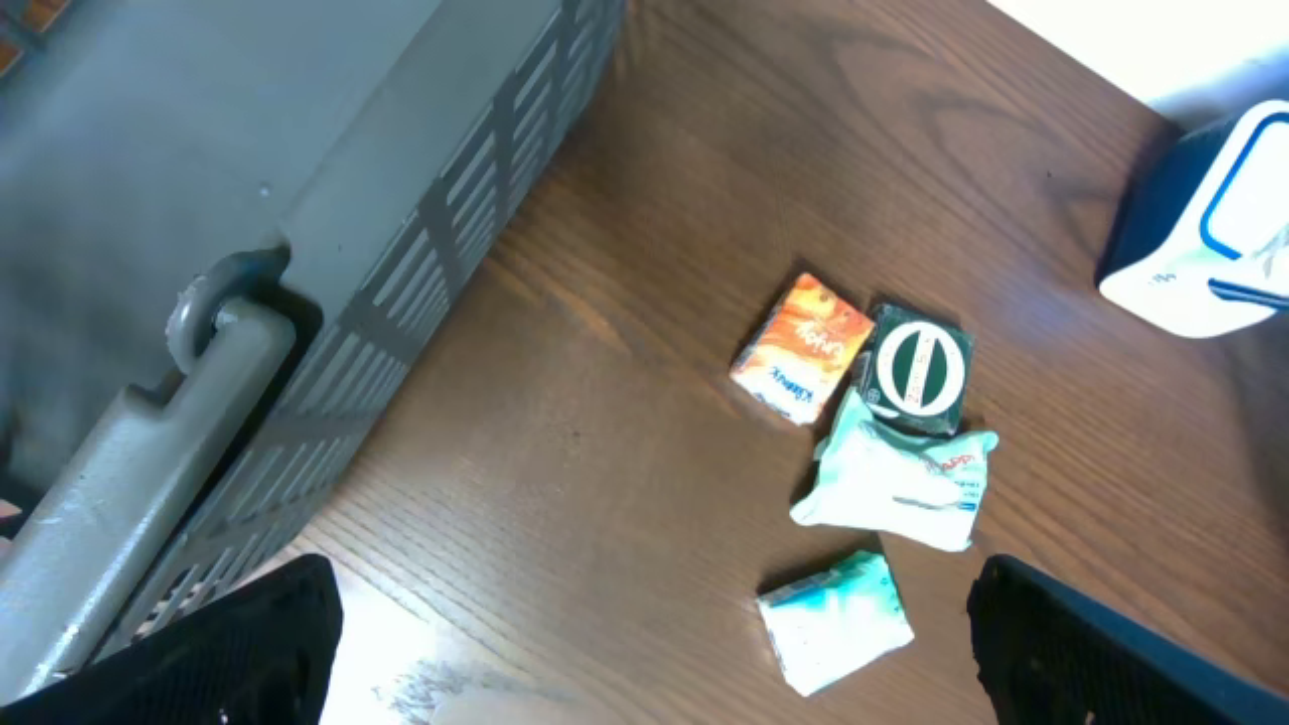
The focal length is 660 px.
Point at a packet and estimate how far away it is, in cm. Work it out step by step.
Location: (901, 482)
Edges: (816, 453), (980, 503)
Apparent size = √((980 − 816)² + (503 − 453)²) = 171 px
Real size ≈ 9.8 cm
Distance from the camera = focal length × real size ÷ apparent size = 660 × 9.8 ÷ 171 = 37.8 cm
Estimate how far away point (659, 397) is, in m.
0.384
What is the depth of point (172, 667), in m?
0.068
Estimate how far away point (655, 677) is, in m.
0.364
